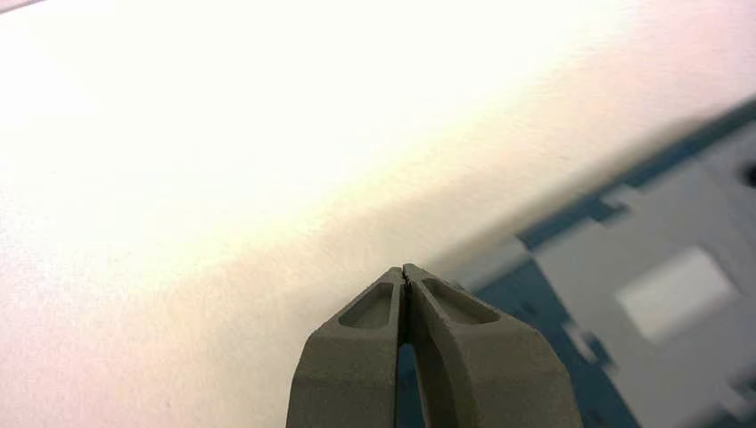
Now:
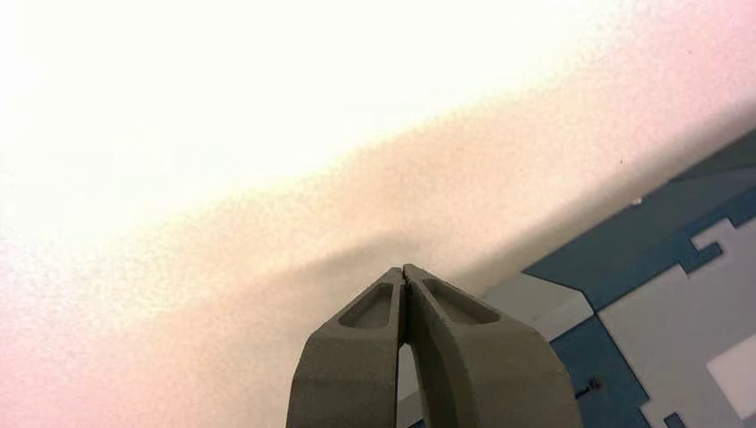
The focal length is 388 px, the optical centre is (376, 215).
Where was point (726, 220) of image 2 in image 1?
[626, 185]
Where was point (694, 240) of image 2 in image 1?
[603, 199]
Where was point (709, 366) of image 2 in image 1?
[617, 295]
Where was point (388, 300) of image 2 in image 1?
on the gripper
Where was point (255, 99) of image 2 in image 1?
[268, 111]
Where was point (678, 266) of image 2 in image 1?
[594, 219]
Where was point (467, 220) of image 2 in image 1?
[441, 209]
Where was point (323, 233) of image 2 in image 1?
[320, 219]
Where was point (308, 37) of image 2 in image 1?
[313, 64]
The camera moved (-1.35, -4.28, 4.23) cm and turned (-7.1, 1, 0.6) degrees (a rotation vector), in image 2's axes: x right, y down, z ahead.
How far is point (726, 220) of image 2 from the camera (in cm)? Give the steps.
Match in image 1: (626, 185)
Lens distortion: small
Corrected for the turn = (626, 185) rotated by (7.1, -1, -0.6) degrees = (620, 134)
Parallax in x = 620 - 726 = -106 px
Pixels from centre = 620 - 376 = 244 px
Depth = (focal length · move right - pixels from centre · move ahead) / parallax = (388 · (-1.35) - 244 · 4.23) / (-106) = (-523.8 - 1032.12) / (-106) = -1555.92 / (-106) = 14.7 cm
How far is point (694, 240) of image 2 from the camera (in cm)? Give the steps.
Match in image 1: (603, 199)
Lens distortion: small
Corrected for the turn = (603, 199) rotated by (7.1, -1, -0.6) degrees = (596, 148)
Parallax in x = 596 - 694 = -98 px
Pixels from centre = 596 - 376 = 220 px
Depth = (focal length · move right - pixels from centre · move ahead) / parallax = (388 · (-1.35) - 220 · 4.23) / (-98) = (-523.8 - 930.6) / (-98) = -1454.4 / (-98) = 14.8 cm
